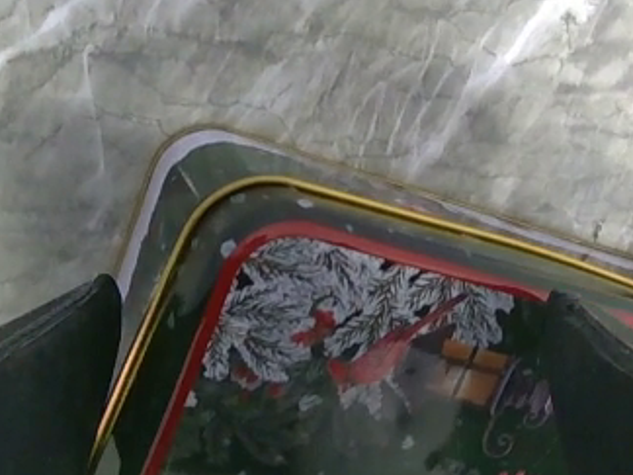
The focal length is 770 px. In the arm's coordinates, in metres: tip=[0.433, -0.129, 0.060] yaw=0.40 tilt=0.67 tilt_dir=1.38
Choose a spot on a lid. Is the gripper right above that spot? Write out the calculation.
Lid: at (325, 325)
Where the gripper would land: (330, 303)
Gap right in the image ≈ -0.006 m
Gap up in the image ≈ 0.003 m
Image right, in the arm's axes = (cos(yaw), sin(yaw)) = (cos(0.40), sin(0.40)) = (0.921, 0.389)
Image up, in the arm's axes = (-sin(yaw), cos(yaw)) = (-0.389, 0.921)
Move = gap right × image right + gap up × image up = -0.006 × (0.921, 0.389) + 0.003 × (-0.389, 0.921) = (-0.007, 0.000) m
New position = tip + move = (0.433, -0.129) + (-0.007, 0.000) = (0.426, -0.129) m
Distance to move = √((-0.007)² + 0.000²) = 0.007 m
Lined up (within 0.02 m)? 0.007 < 0.02, so yes
